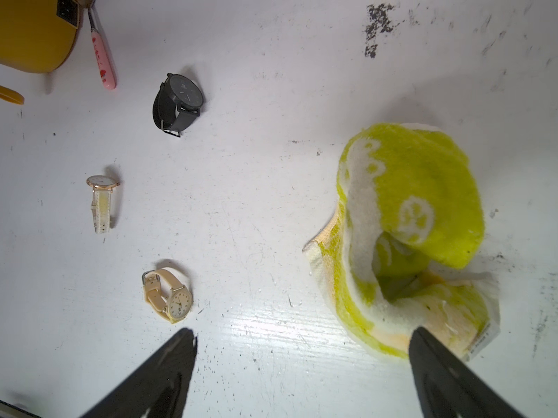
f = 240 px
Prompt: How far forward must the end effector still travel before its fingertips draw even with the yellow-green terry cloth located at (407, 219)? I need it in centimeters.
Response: 3.9

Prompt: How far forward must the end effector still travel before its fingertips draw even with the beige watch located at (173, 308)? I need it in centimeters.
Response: 13.2

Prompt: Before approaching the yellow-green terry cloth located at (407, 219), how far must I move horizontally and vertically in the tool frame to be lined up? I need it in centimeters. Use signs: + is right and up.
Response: [5.1, 3.1]

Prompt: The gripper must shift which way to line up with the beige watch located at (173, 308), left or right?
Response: left

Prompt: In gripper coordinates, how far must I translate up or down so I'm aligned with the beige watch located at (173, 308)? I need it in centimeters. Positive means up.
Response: -13.4

